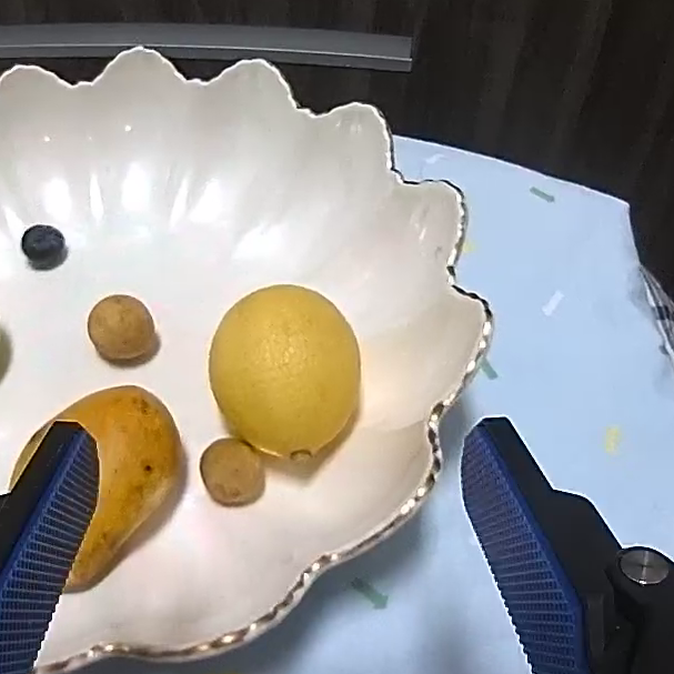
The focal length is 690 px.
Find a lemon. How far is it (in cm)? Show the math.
Location: (283, 359)
Edge pixels: (284, 284), (284, 456)
Apparent size = 456 − 284 = 172 px
Real size ≈ 5.9 cm
Depth = focal length × real size ÷ apparent size = 690 × 5.9 ÷ 172 = 23.7 cm
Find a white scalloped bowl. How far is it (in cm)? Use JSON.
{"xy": [185, 193], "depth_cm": 33.3}
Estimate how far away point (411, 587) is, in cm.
21.1
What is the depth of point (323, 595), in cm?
21.0
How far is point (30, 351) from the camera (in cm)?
27.9
